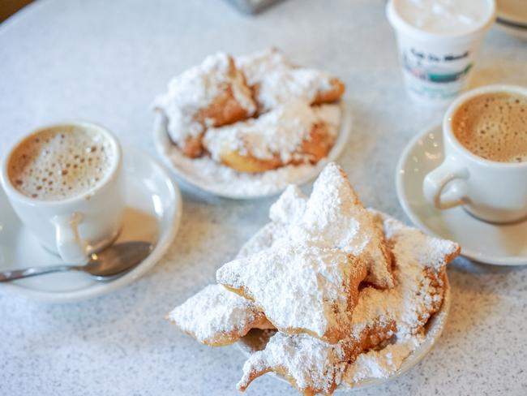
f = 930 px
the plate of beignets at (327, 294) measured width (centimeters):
19.4
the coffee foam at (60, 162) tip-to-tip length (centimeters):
8.0
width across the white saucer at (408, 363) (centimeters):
12.0
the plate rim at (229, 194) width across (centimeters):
15.1
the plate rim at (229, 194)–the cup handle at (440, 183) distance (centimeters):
16.8
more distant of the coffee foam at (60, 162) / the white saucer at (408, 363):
coffee foam
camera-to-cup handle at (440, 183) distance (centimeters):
67.5
